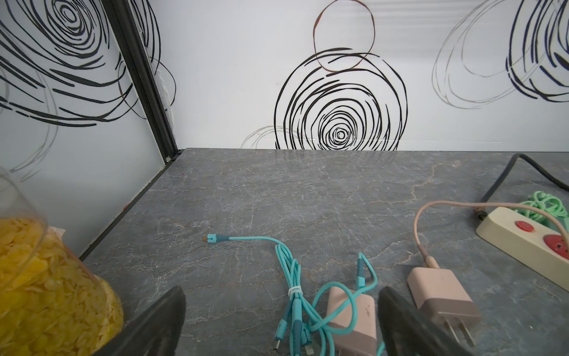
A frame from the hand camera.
**Question:** How far into the scene is the point at x=451, y=176, counting from the camera?
**Answer:** 38.1 centimeters

**Question:** For this image, determine the depth of the point at x=273, y=108.
**Answer:** 47.6 centimeters

**Question:** What distance separates the point at x=129, y=64 from the camera?
**Answer:** 39.6 centimeters

**Question:** Distance of the point at x=116, y=34 from camera < 63 centimeters? Write 1 for yes and 0 for no.
**Answer:** 1

